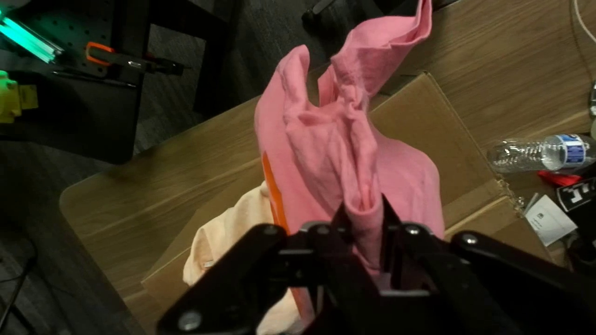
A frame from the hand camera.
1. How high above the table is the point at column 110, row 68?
Its height is 0.095 meters.
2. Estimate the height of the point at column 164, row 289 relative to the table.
It's 0.266 meters up.
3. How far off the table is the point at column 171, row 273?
Its height is 0.266 meters.
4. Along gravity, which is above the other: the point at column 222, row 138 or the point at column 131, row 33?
It's the point at column 131, row 33.
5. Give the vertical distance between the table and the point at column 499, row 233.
It's 0.267 meters up.
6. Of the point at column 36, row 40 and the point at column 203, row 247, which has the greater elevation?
The point at column 203, row 247 is higher.
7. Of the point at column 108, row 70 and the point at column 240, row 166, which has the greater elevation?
It's the point at column 108, row 70.
